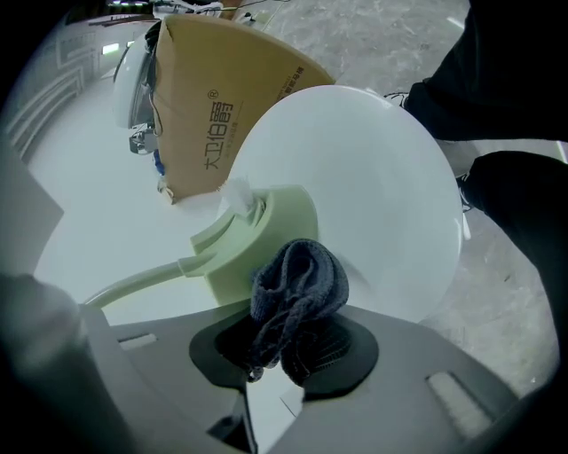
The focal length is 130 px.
The surface at (183, 229) — depth?
[a] 62.6 cm [b] 34.1 cm [c] 114.6 cm [d] 18.6 cm
[a]

what is distance between the cloth located at (298, 278) and the surface at (306, 177)
[a] 10.3 cm [b] 5.9 cm
[a]

Depth of the cloth located at (298, 278) from the viewer?
[a] 15.5 cm [b] 26.9 cm [c] 5.2 cm [d] 8.9 cm
[d]

Seen from the camera, which is farther off, the surface at (223, 148) or the surface at (291, 164)?
[a] the surface at (223, 148) [b] the surface at (291, 164)
[a]

camera to the surface at (240, 270) distance pls
[a] 11.5 cm [b] 6.5 cm
[a]

Checking: how far is the surface at (318, 196) from my camera right now?
[a] 23.4 cm [b] 13.2 cm
[b]

